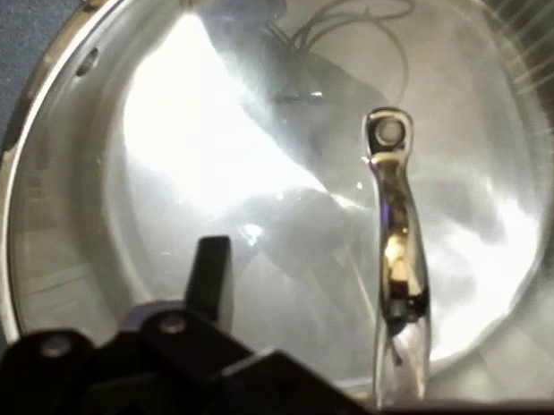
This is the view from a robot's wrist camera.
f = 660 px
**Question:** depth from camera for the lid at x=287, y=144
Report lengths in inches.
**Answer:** Around 12.4 in

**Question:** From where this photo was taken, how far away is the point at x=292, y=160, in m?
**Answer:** Around 0.318 m

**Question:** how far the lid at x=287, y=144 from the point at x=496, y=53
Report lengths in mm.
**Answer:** Around 104 mm

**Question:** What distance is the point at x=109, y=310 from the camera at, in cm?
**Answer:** Around 30.3 cm

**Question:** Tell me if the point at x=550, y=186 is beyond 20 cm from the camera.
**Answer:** Yes

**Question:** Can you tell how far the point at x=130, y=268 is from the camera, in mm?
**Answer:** Around 313 mm

